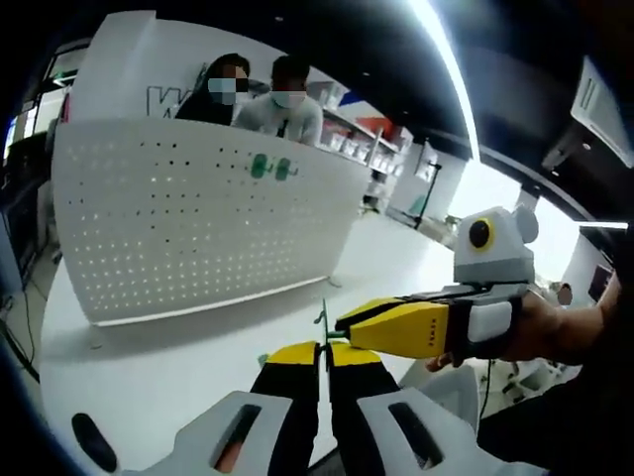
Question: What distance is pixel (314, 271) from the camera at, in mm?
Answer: Close to 619 millimeters.

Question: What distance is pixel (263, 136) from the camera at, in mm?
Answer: Close to 313 millimeters.

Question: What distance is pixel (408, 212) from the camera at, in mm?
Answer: Close to 2151 millimeters.

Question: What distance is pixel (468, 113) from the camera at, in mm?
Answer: Close to 2171 millimeters.

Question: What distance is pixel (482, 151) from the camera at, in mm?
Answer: Close to 3425 millimeters.

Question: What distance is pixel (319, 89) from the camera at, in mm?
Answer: Close to 2451 millimeters.

